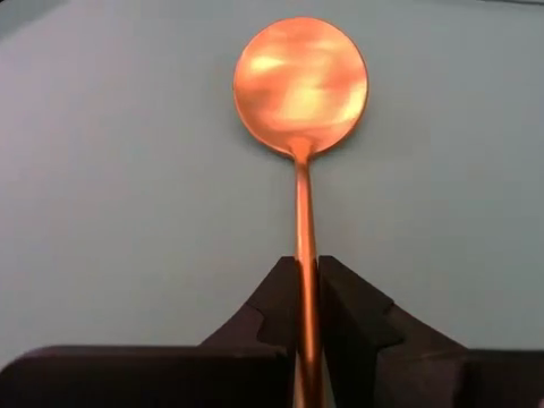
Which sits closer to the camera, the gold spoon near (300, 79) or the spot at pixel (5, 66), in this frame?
gold spoon near (300, 79)
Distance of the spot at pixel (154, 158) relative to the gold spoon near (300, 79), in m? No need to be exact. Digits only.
0.07
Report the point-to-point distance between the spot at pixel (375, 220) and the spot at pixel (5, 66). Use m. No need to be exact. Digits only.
0.20
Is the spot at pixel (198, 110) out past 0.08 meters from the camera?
yes
